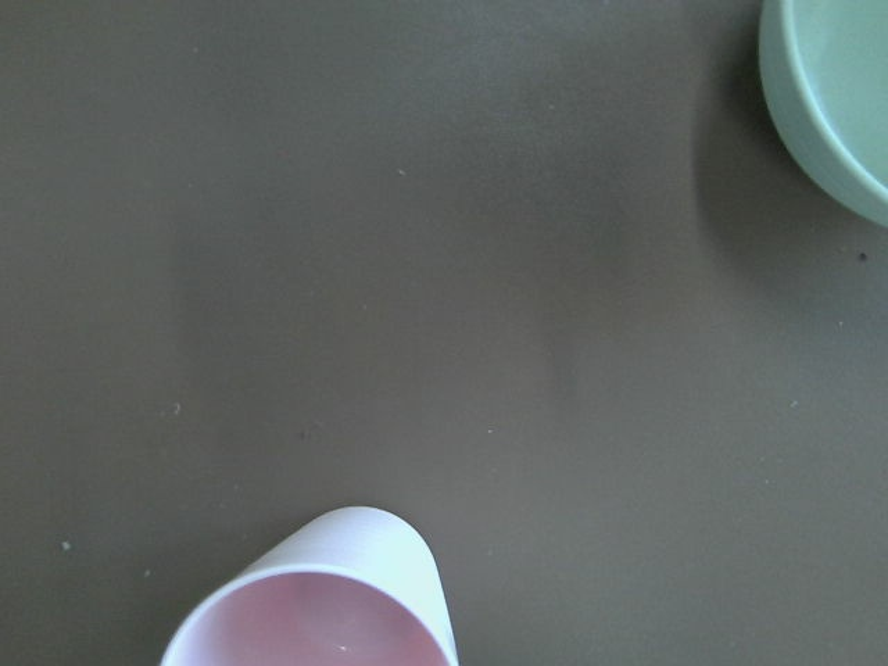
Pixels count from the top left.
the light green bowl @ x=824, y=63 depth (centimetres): 22
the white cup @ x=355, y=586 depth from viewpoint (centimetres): 23
